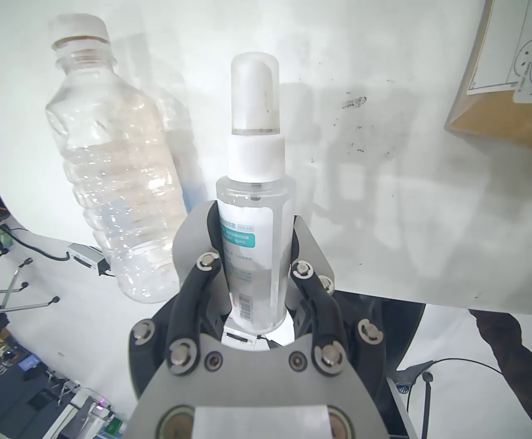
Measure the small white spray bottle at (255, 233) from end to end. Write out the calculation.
Real span: about 14.6 cm
Opposite edges: (255, 52), (255, 334)
Apparent span = 334 - 52 = 282 px
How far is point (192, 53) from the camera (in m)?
0.117
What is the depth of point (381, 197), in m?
0.132
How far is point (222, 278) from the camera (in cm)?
9.2
